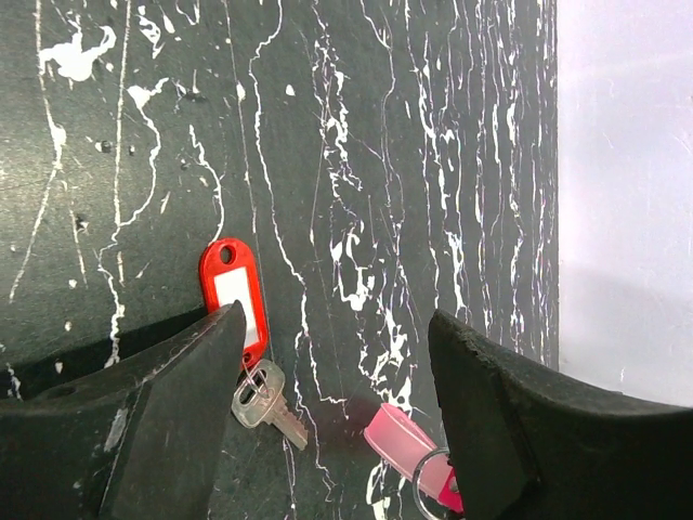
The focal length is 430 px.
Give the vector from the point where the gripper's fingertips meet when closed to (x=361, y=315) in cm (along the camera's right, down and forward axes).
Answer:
(1.3, 0.9, 7.2)

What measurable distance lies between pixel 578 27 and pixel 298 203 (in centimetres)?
64.0

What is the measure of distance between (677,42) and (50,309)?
74.3cm

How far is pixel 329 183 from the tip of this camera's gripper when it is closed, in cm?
7.3

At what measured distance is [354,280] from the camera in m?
0.215

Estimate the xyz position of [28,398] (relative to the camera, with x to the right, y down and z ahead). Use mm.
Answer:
(-77, 34, 104)

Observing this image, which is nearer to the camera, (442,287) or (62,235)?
(62,235)

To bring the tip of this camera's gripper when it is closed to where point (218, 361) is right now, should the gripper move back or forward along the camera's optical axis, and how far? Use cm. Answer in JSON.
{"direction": "back", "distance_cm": 2.9}

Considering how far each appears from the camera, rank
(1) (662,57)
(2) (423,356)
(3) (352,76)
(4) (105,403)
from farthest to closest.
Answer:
(1) (662,57), (2) (423,356), (3) (352,76), (4) (105,403)

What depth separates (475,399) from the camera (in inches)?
3.81

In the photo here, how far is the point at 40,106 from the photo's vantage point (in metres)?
0.104

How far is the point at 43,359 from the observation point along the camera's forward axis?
107 mm

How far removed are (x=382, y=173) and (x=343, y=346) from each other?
9.5 cm

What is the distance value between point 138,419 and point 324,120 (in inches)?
5.99

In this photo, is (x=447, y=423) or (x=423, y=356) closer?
(x=447, y=423)

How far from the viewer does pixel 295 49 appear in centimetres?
17.5

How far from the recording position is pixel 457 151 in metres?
0.315

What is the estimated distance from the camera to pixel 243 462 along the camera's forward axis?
0.525ft

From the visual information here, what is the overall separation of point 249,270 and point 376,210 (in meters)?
0.095

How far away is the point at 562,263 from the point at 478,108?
1.382 ft

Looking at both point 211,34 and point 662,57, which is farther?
point 662,57

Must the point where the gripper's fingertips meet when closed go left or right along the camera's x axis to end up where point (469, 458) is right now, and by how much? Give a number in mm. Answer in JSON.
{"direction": "right", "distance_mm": 33}

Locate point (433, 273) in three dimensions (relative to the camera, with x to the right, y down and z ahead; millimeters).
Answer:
(64, 7, 289)

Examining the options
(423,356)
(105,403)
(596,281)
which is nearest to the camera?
(105,403)

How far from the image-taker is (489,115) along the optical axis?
14.63 inches

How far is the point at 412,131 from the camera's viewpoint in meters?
0.259

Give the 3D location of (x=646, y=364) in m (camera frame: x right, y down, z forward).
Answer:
(0.476, 0.157, 0.648)
